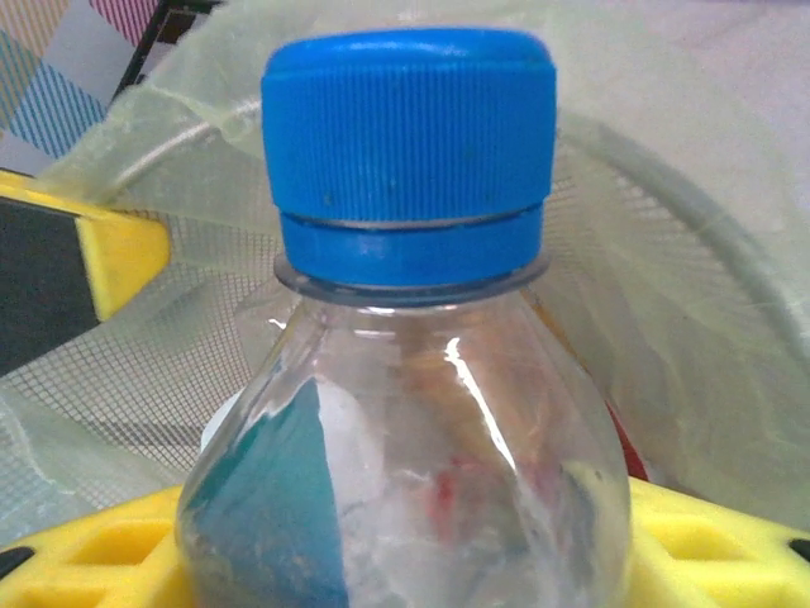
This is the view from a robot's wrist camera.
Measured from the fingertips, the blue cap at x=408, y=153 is 0.06 m away.
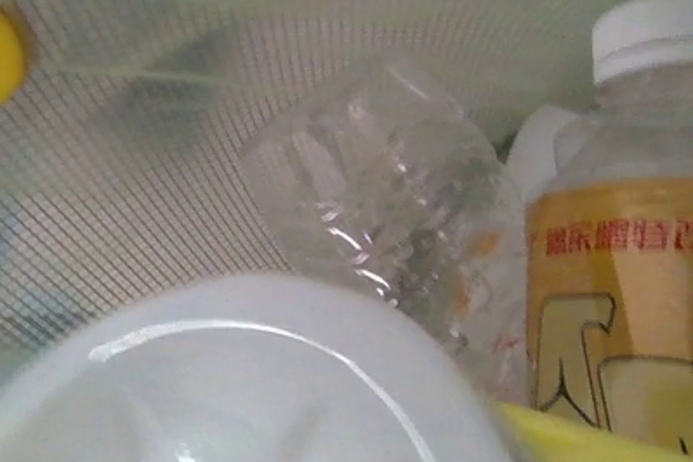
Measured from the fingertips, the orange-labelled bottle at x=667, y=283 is 0.08 m away.
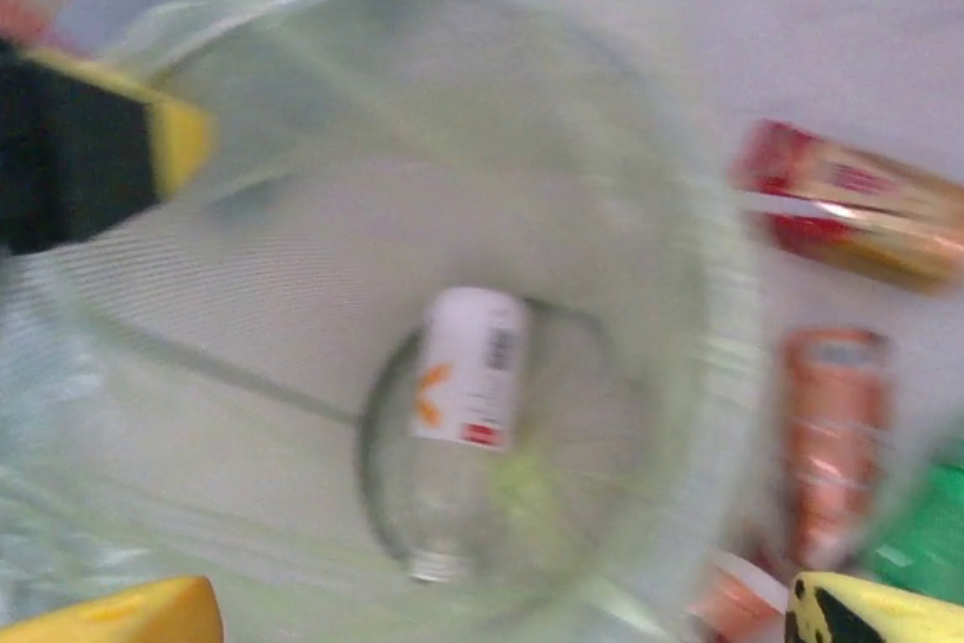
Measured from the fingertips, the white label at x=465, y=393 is 0.32 m away.
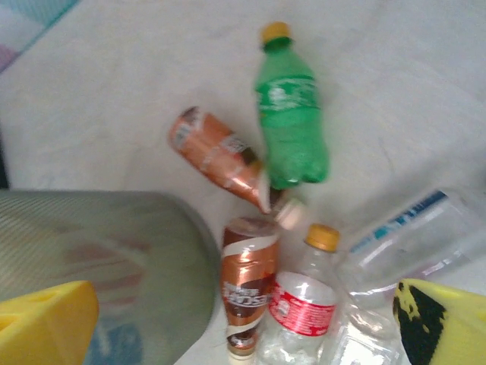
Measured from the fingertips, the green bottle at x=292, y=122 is 0.20 m away.
